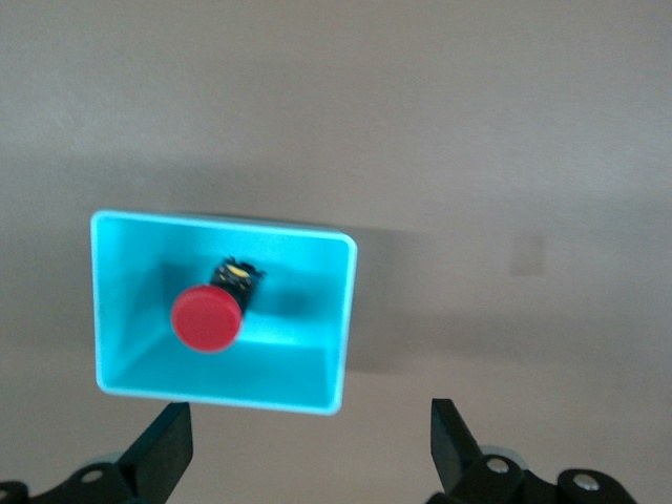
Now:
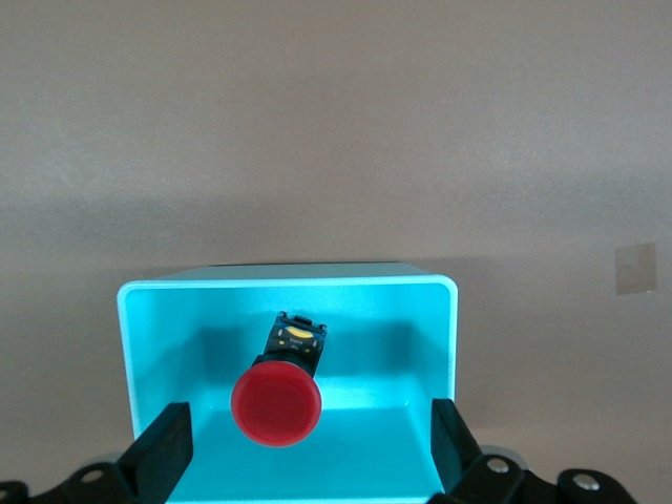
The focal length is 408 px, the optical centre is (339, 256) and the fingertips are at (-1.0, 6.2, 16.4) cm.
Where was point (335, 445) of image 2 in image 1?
[259, 368]
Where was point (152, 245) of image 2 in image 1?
[129, 188]
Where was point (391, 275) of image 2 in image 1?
[309, 230]
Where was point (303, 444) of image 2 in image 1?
[229, 359]
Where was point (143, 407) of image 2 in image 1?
[104, 311]
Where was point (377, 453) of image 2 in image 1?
[290, 377]
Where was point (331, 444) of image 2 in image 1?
[256, 367]
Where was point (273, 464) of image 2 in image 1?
[206, 375]
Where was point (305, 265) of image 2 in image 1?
[253, 219]
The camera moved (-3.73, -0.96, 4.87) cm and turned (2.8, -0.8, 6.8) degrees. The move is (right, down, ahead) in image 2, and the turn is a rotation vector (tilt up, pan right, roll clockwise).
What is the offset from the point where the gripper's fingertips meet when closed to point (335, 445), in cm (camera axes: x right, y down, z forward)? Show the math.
In image 1: (259, 368)
Lens distortion: small
With the camera's turn undone = (259, 368) rotated by (-2.8, 0.8, -6.8) degrees = (279, 398)
Parallax in x = 279 − 335 = -56 px
Pixels from centre = 279 − 339 = -60 px
Depth = (focal length × move right − pixels from centre × move ahead) / parallax = (408 × (-3.73) − (-60) × 4.87) / (-56) = (-1521.84 − (-292.2)) / (-56) = -1229.64 / (-56) = 22.0 cm
Right of the camera = (x − centre x) × depth / focal length = (335 − 339) × 22.0 / 408 = -0.2 cm
Down from the camera = (y − centre y) × depth / focal length = (445 − 256) × 22.0 / 408 = 10.2 cm
Offset = (right, down, depth) − fingertips = (-0.2, 10.2, 22.0) − (-1.0, 6.2, 16.4) = (0.8, 4.0, 5.6) cm
Between the fingers? no
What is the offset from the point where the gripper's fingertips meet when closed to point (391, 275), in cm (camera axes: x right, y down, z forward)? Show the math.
In image 1: (309, 230)
Lens distortion: small
With the camera's turn undone = (309, 230) rotated by (-2.8, 0.8, -6.8) degrees = (313, 253)
Parallax in x = 313 − 391 = -78 px
Pixels from centre = 313 − 339 = -26 px
Depth = (focal length × move right − pixels from centre × move ahead) / parallax = (408 × (-3.73) − (-26) × 4.87) / (-78) = (-1521.84 − (-126.62)) / (-78) = -1395.22 / (-78) = 17.9 cm
Right of the camera = (x − centre x) × depth / focal length = (391 − 339) × 17.9 / 408 = 2.3 cm
Down from the camera = (y − centre y) × depth / focal length = (275 − 256) × 17.9 / 408 = 0.8 cm
Offset = (right, down, depth) − fingertips = (2.3, 0.8, 17.9) − (-1.0, 6.2, 16.4) = (3.3, -5.4, 1.5) cm
Between the fingers? no
